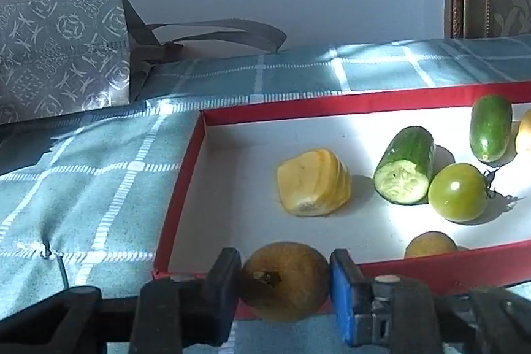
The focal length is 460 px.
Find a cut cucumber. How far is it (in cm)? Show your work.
Pixel: (401, 177)
Endpoints: (382, 157), (431, 172)
Size in pixels = sqrt((431 - 382)^2 + (172 - 157)^2) = 51 px
True size: about 3.1 cm
Distance from the camera = focal length * true size / size in pixels = 460 * 3.1 / 51 = 28.0 cm
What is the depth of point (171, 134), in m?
0.39
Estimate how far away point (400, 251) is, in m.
0.24
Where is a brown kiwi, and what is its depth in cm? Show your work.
Pixel: (286, 277)
Endpoints: (284, 242), (284, 322)
Size in pixels = 322 - 242 = 80 px
True size: about 2.5 cm
Distance from the camera = focal length * true size / size in pixels = 460 * 2.5 / 80 = 14.4 cm
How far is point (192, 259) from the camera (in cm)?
24.1
